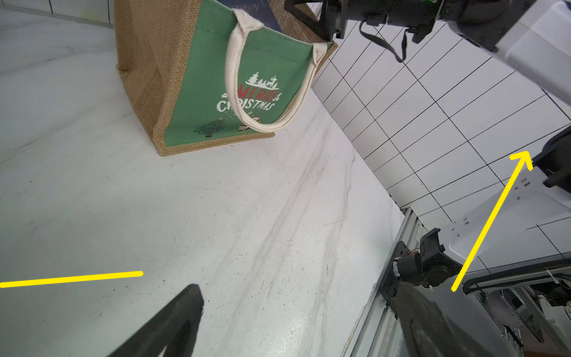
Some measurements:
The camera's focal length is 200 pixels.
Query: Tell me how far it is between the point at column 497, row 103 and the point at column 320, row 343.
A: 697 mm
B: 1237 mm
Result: A
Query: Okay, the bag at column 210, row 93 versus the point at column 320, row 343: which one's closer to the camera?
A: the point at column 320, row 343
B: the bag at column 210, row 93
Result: B
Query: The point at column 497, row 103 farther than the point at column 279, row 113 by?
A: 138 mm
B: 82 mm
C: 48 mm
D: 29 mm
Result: A
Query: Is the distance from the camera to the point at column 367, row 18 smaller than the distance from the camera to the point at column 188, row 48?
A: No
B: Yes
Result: A
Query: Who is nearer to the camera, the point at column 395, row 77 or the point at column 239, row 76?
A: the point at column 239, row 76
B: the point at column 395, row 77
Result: A
